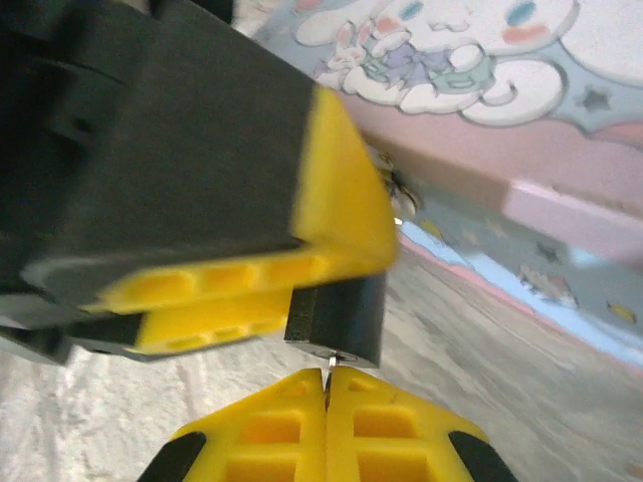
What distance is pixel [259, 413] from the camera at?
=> It's about 0.071m away.
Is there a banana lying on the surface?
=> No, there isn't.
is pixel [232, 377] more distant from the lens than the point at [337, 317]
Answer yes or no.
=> yes
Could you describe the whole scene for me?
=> Yellow gripper fingers reach in from the bottom, and a larger black and yellow gripper part fills the upper left, with a dark object between them. On the right is a pink and blue case with cartoon characters and a metal fitting on its side. Everything is above a grey, streaky, marble-like surface.
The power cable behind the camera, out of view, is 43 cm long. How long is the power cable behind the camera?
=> The power cable is 43 cm long.
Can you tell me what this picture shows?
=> It shows black and yellow gripper parts around a small dark object with a thin metal tip, beside a pastel case decorated with cartoon characters.
